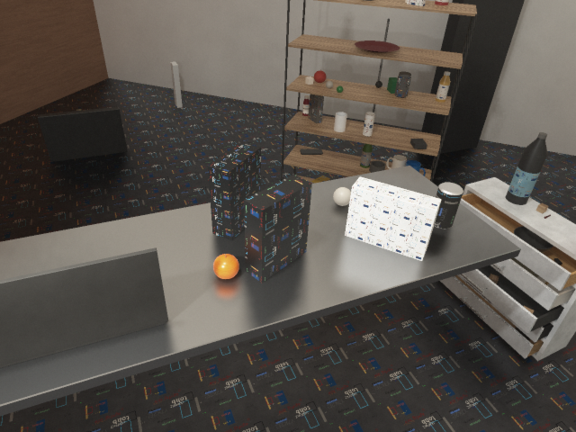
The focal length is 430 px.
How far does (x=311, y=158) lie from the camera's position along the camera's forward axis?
2732 millimetres

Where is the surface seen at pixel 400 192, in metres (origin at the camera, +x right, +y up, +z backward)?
(0.283, 0.060, -1.074)

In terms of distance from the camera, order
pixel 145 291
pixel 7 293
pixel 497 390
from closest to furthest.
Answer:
pixel 7 293 → pixel 145 291 → pixel 497 390

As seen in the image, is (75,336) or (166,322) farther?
(166,322)

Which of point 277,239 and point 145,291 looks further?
point 277,239

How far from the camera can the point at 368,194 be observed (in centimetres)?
107.8

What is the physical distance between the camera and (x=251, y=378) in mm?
1694

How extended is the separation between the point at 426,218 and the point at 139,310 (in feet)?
2.244

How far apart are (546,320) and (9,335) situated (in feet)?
5.843

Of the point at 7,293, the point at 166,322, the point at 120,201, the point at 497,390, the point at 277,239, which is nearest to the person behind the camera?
the point at 7,293

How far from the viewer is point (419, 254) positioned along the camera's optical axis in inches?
43.15

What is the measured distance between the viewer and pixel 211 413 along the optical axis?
1569mm

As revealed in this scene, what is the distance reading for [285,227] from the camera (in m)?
0.989

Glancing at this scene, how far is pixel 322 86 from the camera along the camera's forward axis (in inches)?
96.61

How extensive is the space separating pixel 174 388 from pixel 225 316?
90.0cm

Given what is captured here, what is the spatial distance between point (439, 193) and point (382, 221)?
20.7 cm

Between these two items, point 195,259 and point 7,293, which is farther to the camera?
point 195,259

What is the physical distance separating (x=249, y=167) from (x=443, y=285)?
1.471 metres

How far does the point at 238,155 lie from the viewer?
1.093 metres

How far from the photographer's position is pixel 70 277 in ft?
2.375

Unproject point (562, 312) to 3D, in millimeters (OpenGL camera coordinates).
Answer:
(1074, -378, -1664)

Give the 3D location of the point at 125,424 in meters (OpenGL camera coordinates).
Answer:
(-0.581, -0.745, -1.522)

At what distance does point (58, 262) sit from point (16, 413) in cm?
88.2
